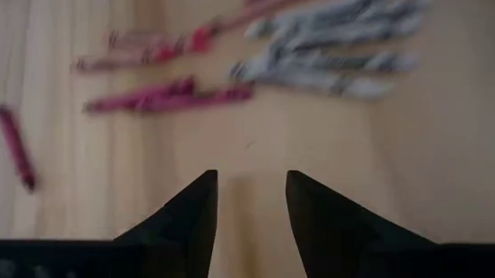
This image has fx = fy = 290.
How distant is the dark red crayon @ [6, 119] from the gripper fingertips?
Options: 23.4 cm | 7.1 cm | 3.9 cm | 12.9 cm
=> 23.4 cm
